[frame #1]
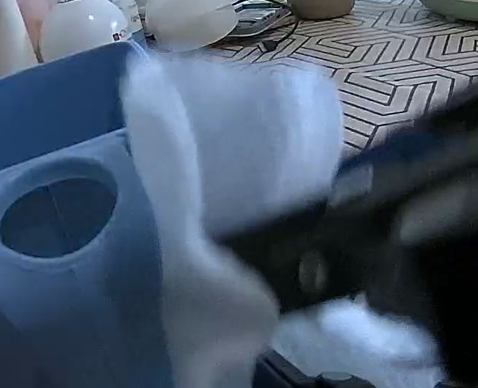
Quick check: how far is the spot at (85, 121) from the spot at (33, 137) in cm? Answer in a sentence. Measured point to point, the spot at (85, 121) and the spot at (33, 137) are 1.5 cm apart.
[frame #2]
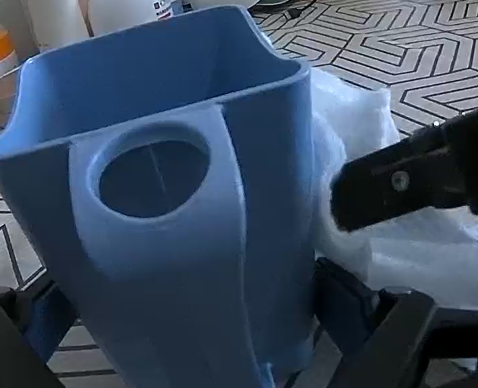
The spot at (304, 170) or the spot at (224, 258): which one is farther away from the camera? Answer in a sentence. Between the spot at (304, 170) and the spot at (224, 258), the more distant from the lens is the spot at (304, 170).
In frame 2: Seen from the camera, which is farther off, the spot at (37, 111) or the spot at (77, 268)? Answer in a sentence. Out of the spot at (37, 111) and the spot at (77, 268), the one further from the camera is the spot at (37, 111).
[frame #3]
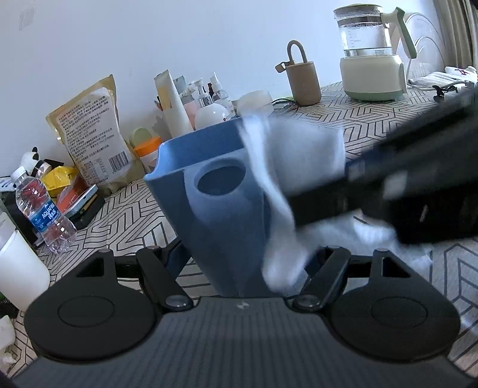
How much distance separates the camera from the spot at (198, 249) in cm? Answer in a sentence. Looking through the camera, the spot at (198, 249) is about 10.5 cm away.
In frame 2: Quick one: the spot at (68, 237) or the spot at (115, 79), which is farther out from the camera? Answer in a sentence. Of the spot at (115, 79) and the spot at (68, 237), the one sitting further away is the spot at (115, 79).
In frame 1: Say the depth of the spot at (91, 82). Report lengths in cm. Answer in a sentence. The camera is separated from the spot at (91, 82) by 13.9 cm.
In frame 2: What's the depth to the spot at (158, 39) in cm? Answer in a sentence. The spot at (158, 39) has a depth from the camera of 13.3 cm.
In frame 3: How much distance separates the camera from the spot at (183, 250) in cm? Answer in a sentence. The range from the camera to the spot at (183, 250) is 11.2 cm.
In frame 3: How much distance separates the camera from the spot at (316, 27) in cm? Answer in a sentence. The estimated depth of the spot at (316, 27) from the camera is 53.5 cm.
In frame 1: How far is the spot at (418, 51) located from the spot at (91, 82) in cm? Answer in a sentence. The vector from the spot at (418, 51) to the spot at (91, 82) has a length of 37.2 cm.
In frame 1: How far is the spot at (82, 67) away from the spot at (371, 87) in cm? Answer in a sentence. A straight line from the spot at (82, 67) to the spot at (371, 87) would be 28.5 cm long.
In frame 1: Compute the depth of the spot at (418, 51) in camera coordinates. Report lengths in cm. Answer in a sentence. The camera sees the spot at (418, 51) at a depth of 44.3 cm.
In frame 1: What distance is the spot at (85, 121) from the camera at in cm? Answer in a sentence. The spot at (85, 121) is at a depth of 14.1 cm.
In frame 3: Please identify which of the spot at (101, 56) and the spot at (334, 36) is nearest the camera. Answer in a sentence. Between the spot at (334, 36) and the spot at (101, 56), the nearer to the camera turns out to be the spot at (101, 56).
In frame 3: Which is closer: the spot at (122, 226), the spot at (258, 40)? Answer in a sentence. Measured from the camera, the closer of the spot at (122, 226) and the spot at (258, 40) is the spot at (122, 226).
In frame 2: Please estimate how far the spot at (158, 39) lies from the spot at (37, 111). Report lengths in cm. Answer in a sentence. Between the spot at (158, 39) and the spot at (37, 111), the distance is 3.9 cm.
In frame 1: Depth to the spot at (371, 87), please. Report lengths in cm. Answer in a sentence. The camera sees the spot at (371, 87) at a depth of 38.4 cm.
